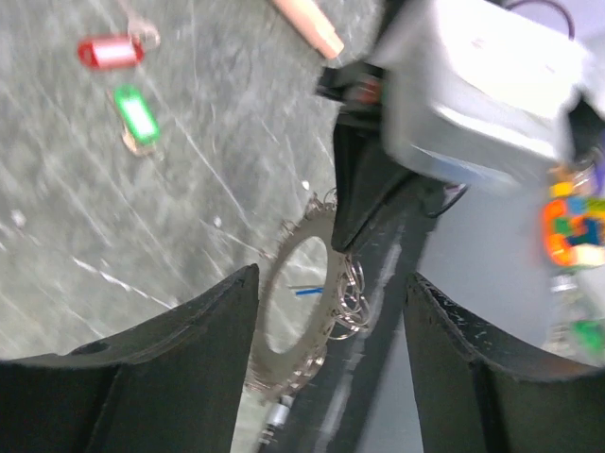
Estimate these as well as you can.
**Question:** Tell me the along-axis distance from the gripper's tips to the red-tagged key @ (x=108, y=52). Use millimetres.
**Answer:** 232 millimetres

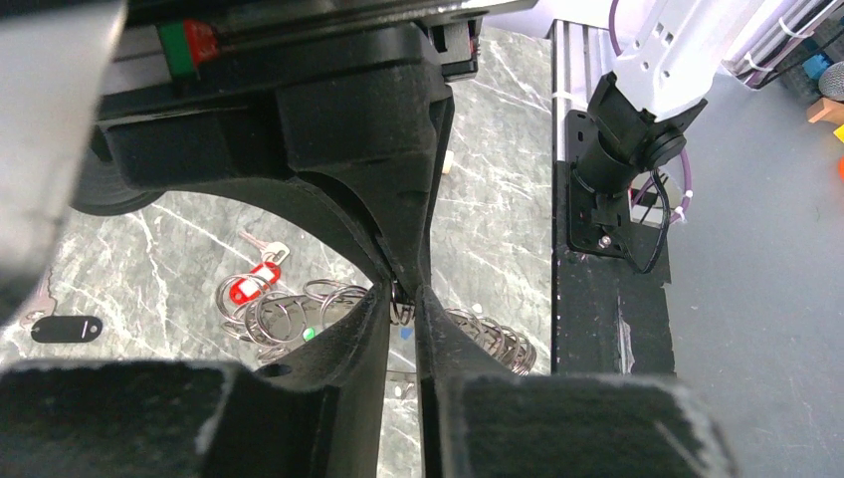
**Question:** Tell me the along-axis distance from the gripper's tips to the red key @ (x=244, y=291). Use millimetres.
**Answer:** 125 millimetres

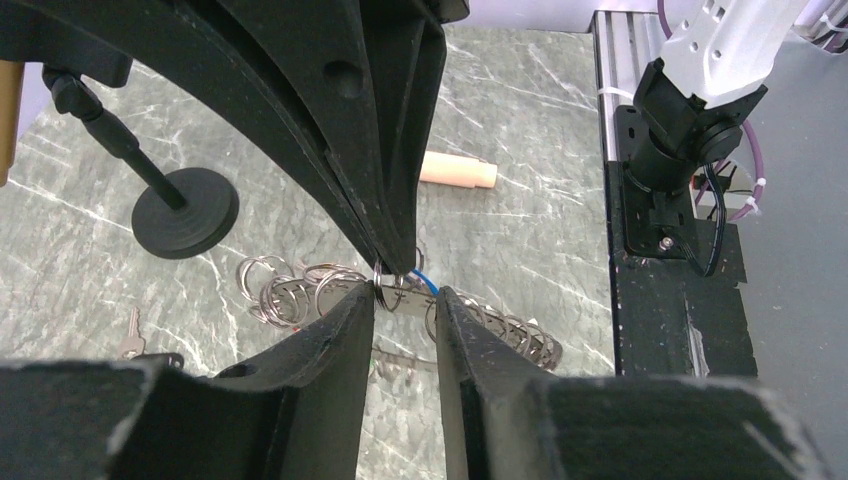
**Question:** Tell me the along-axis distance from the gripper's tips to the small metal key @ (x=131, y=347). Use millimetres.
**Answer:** 93 millimetres

